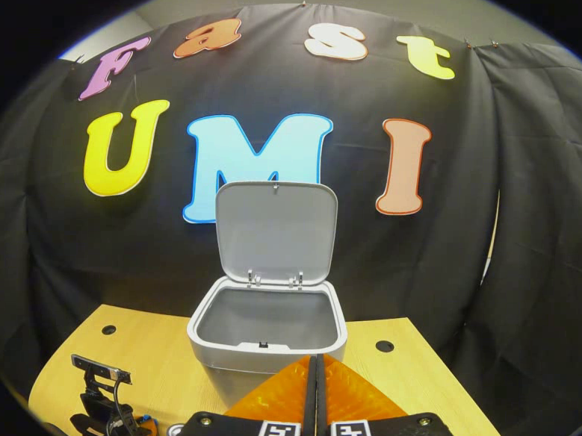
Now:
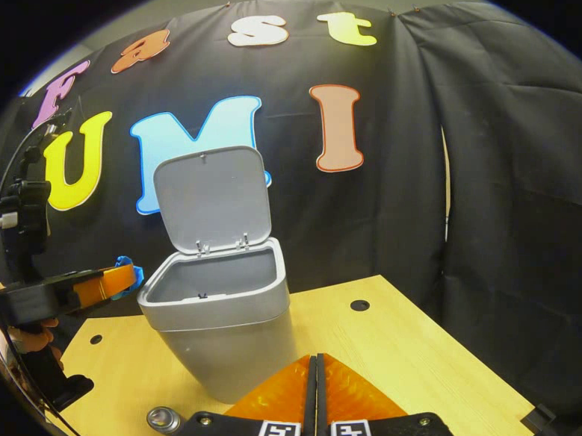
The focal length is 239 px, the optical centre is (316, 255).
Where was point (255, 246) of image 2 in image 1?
[309, 287]
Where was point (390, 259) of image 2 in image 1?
[420, 305]
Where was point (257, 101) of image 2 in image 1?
[328, 123]
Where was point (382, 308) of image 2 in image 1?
[406, 353]
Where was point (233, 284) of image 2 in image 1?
[275, 316]
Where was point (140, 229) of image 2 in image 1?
[182, 235]
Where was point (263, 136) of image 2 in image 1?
[328, 165]
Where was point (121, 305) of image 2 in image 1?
[142, 301]
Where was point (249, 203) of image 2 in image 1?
[312, 245]
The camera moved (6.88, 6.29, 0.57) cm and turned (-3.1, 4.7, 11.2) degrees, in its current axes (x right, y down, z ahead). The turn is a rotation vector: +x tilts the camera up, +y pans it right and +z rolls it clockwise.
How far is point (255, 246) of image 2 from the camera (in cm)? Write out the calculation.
In image 1: (309, 287)
Lens distortion: small
Corrected for the turn = (309, 287) rotated by (3.1, -4.7, -11.2) degrees = (295, 277)
Parallax in x = 295 - 255 = 40 px
Pixels from centre = 295 - 316 = -21 px
Depth = (focal length · move right - pixels from centre · move ahead) / parallax = (239 · 6.88 - (-21) · 0.57) / 40 = (1644.32 - (-11.97)) / 40 = 1656.29 / 40 = 41.4 cm
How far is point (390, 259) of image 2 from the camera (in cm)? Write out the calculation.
In image 1: (420, 305)
Lens distortion: too large to triangulate
Depth by eye ≈ 75.7 cm
